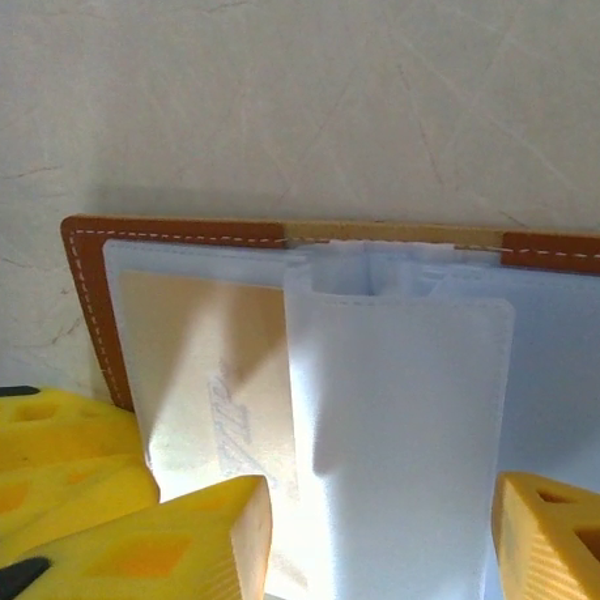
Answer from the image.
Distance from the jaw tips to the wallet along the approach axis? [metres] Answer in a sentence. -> The forward offset of the wallet from the gripper's fingertips along the approach axis is 0.007 m.
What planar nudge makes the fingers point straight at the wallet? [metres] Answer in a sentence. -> In the wrist camera view, aligning the jaws with the wallet takes a move of 0.001 m left and 0.025 m up.
